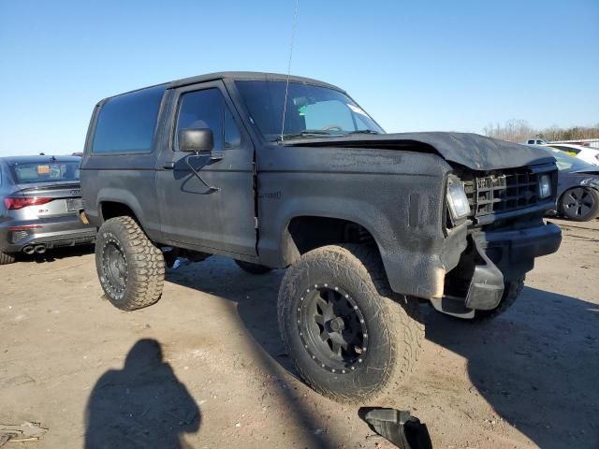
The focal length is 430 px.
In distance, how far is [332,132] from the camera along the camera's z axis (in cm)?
353

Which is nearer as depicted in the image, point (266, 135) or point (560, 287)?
point (266, 135)

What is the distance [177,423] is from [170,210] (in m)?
1.84

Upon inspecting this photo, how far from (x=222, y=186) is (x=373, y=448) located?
203 centimetres

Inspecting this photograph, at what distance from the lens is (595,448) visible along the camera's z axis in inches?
89.4

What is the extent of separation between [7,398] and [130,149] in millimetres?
2404

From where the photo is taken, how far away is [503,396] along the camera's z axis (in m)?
2.77

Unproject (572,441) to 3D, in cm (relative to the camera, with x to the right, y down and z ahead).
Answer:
(149, 118, 233)

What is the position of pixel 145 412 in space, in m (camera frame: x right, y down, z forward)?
(-0.98, 1.19, 2.70)

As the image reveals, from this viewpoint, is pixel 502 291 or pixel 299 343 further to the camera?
pixel 299 343

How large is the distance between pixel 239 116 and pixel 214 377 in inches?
75.8

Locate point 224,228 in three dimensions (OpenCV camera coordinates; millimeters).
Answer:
(-589, 33, 3334)

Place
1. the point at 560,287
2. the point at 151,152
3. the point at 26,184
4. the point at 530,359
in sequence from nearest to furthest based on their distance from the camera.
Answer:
the point at 530,359, the point at 151,152, the point at 560,287, the point at 26,184

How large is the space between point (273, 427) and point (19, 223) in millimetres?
5181

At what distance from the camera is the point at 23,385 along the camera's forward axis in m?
3.08

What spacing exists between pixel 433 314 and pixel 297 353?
192 centimetres

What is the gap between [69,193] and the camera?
623 cm

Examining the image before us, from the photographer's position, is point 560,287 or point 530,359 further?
point 560,287

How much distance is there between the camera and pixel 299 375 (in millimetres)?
2996

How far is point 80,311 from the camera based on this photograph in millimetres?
4578

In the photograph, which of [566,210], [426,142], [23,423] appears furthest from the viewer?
[566,210]

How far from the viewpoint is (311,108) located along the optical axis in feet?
11.9

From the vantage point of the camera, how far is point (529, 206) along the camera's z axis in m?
2.87
